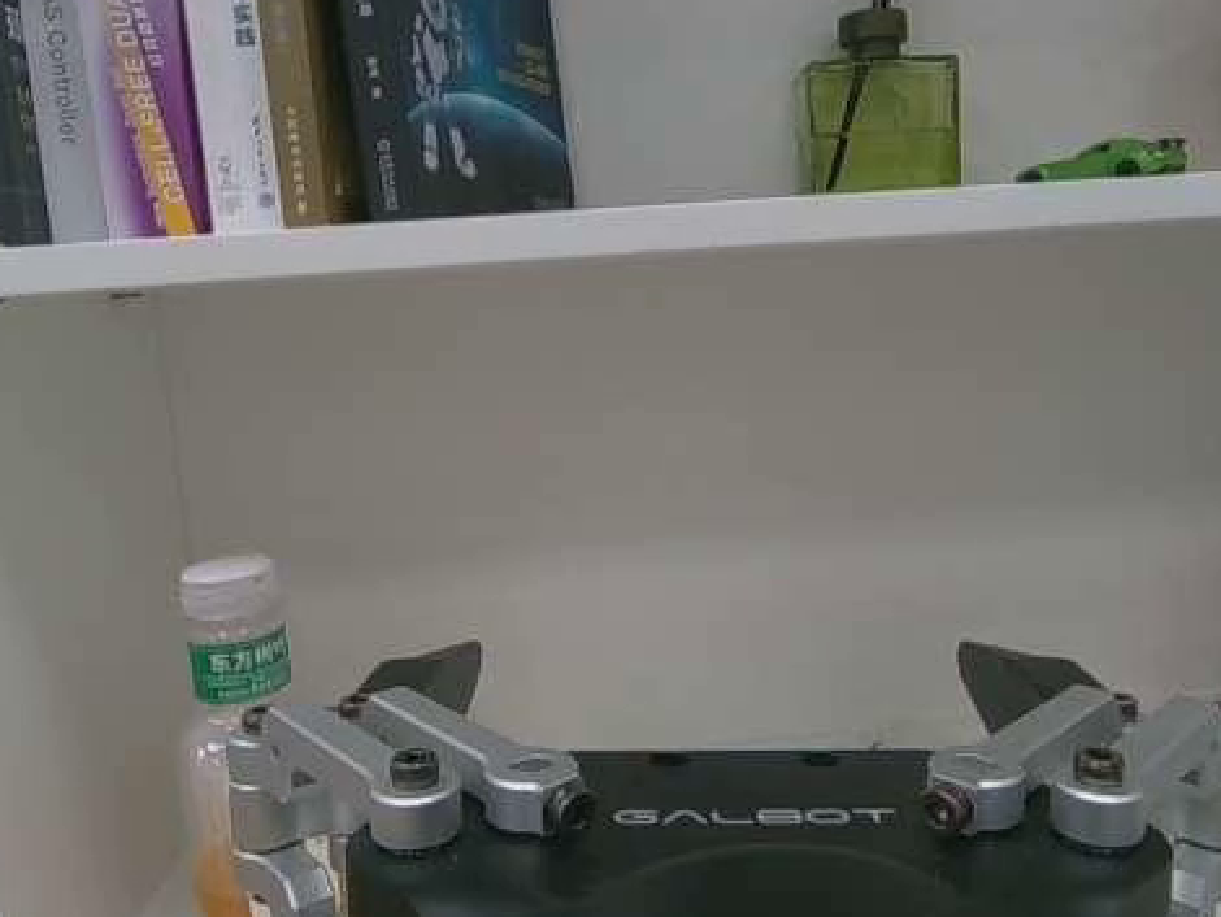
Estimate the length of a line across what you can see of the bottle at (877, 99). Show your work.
Real size ≈ 9.2 cm
Edges: (802, 102), (958, 96)
Size in pixels = sqrt((958 - 802)^2 + (102 - 96)^2) = 156 px
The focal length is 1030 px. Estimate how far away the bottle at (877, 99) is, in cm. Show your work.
Distance from the camera = focal length * real size / size in pixels = 1030 * 9.2 / 156 = 60.7 cm
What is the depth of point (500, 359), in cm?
64.5
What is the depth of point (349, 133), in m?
0.445
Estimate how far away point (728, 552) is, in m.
0.674
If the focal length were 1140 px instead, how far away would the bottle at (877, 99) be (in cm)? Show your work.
Distance from the camera = focal length * real size / size in pixels = 1140 * 9.2 / 156 = 67.2 cm
